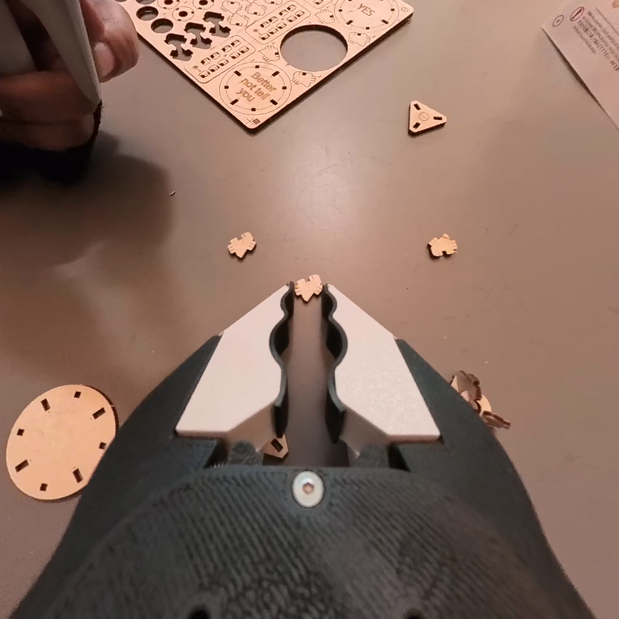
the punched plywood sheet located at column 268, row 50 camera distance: 20 cm
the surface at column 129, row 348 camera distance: 15 cm
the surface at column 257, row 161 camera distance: 18 cm
